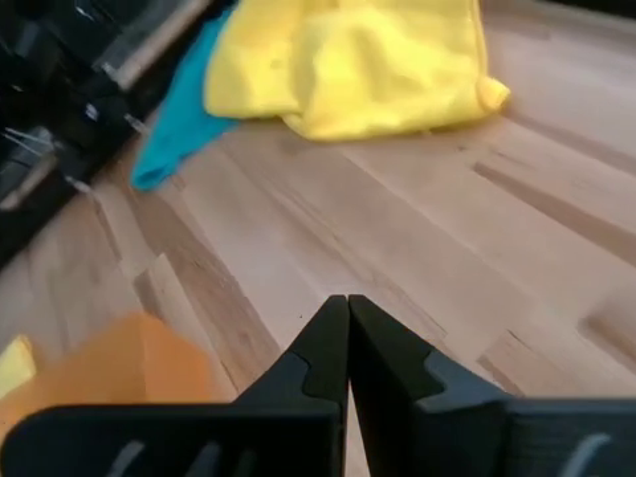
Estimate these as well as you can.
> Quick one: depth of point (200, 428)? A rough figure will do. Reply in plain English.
The camera is separated from point (200, 428) by 3cm.
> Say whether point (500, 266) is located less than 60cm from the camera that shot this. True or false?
true
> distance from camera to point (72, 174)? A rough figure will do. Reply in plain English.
The camera is separated from point (72, 174) by 53cm.
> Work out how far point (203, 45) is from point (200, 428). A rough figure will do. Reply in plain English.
The estimated distance from point (200, 428) to point (203, 45) is 54cm.
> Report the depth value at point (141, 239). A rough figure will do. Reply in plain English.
In this image, the depth of point (141, 239) is roughly 44cm.
